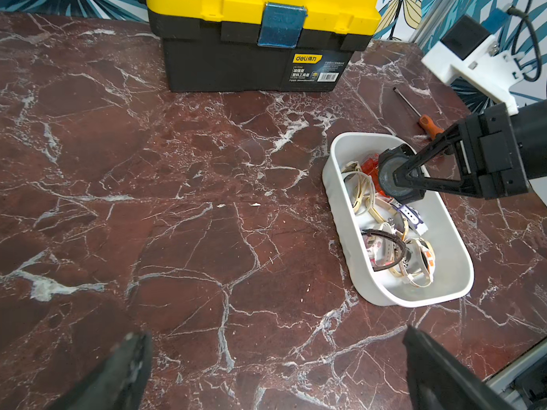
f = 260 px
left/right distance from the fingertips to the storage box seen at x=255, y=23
Left by 3.0cm
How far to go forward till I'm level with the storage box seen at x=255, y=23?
Approximately 36.8cm
